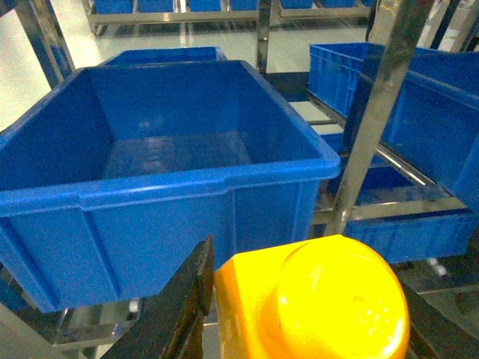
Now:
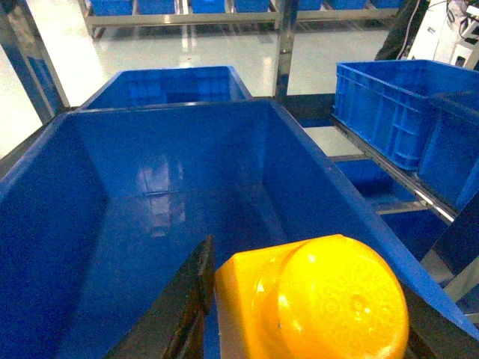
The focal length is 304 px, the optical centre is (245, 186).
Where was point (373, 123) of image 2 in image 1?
[336, 90]
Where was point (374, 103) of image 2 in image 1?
[336, 73]
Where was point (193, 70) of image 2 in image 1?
[185, 50]
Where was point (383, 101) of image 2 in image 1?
[341, 69]
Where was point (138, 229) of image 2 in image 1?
[137, 159]
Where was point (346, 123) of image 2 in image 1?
[317, 95]
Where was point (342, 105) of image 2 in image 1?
[314, 79]
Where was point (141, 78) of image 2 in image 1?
[141, 57]
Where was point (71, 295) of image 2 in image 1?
hidden
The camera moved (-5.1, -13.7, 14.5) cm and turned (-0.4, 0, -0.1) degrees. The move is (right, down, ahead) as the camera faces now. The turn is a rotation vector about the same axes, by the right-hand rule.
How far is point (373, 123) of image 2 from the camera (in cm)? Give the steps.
Same point in image 1: (336, 90)
Lens distortion: small
With the camera's turn undone = (336, 90) rotated by (0.4, 0, 0.1) degrees = (336, 88)
Shift in x = 336 - 373 = -37 px
Pixels from centre = 336 - 245 = 91 px
Depth = (focal length * move right - pixels from centre * move ahead) / shift = (304 * (-5.1) - 91 * 14.5) / (-37) = (-1550.4 - 1319.5) / (-37) = -2869.9 / (-37) = 77.6 cm
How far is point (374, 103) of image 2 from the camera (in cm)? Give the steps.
Same point in image 1: (336, 73)
Lens distortion: small
With the camera's turn undone = (336, 73) rotated by (0.4, 0, 0.1) degrees = (336, 71)
Shift in x = 336 - 374 = -38 px
Pixels from centre = 336 - 245 = 91 px
Depth = (focal length * move right - pixels from centre * move ahead) / shift = (304 * (-5.1) - 91 * 14.5) / (-38) = (-1550.4 - 1319.5) / (-38) = -2869.9 / (-38) = 75.5 cm
